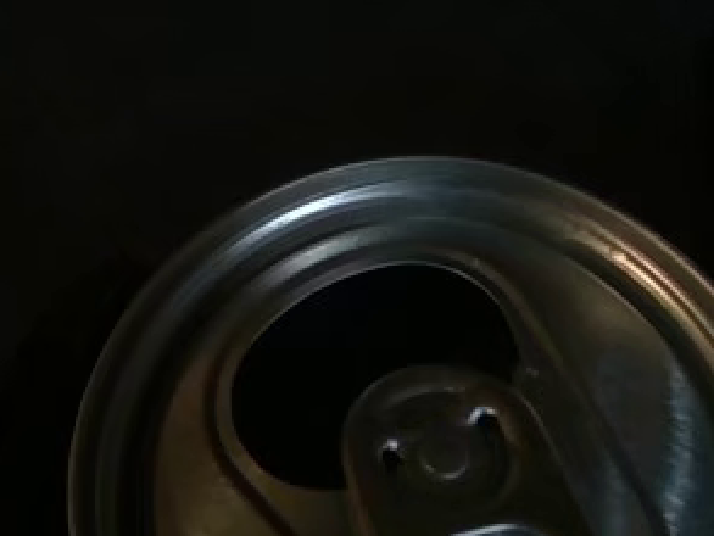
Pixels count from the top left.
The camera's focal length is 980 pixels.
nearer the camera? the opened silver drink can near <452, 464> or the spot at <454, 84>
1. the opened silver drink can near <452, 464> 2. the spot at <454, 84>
1
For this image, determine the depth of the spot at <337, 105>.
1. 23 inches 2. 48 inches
1
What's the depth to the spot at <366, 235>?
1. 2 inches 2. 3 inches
2
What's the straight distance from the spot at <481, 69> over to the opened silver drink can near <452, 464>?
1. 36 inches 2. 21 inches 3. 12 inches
2
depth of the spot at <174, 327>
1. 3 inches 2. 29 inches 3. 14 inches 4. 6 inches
1
